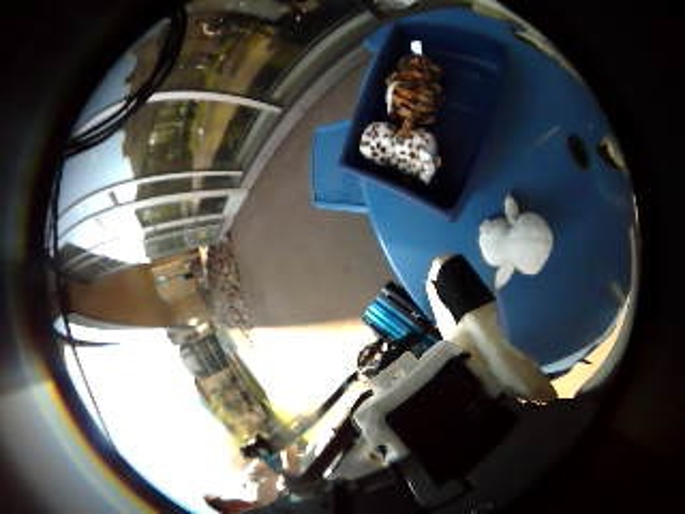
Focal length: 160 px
Operator: What depth would a depth sensor at the camera report for the spot at [232, 240]? Give it in feet. Return JSON.
Robot: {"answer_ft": 11.6}
Operator: In this picture, how far from the camera is the spot at [324, 277]? Give it in feet. Return JSON.
Robot: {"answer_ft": 5.6}
Operator: How far is the spot at [358, 294] to the spot at [294, 118]? Give it in feet. Return JSON.
Robot: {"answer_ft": 6.3}
Operator: From the camera, how far is the spot at [294, 118]? Give it in feet. Return JSON.
Robot: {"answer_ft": 4.5}
Operator: Estimate depth: the spot at [433, 215]. Give it in feet. Return JSON.
Robot: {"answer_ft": 1.0}
